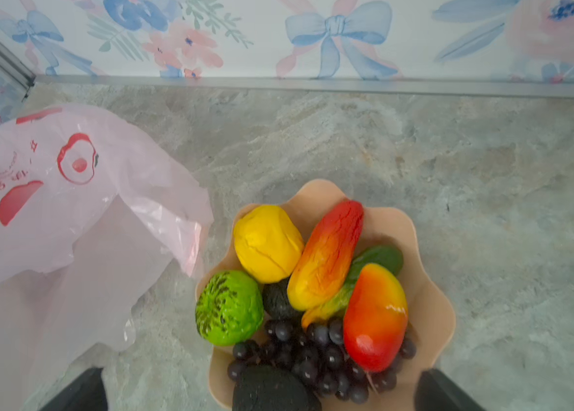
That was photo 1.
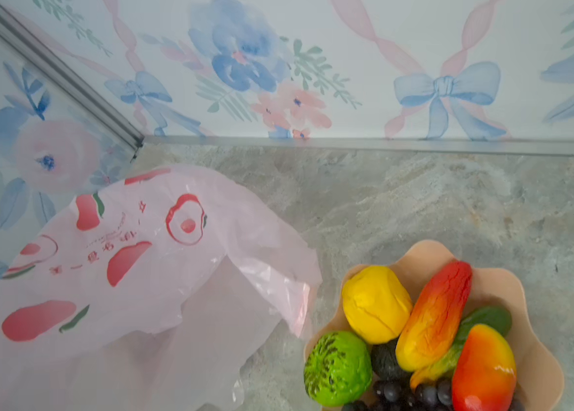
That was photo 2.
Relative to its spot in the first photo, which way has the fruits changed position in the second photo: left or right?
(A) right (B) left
A
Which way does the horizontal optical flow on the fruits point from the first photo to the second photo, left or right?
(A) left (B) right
B
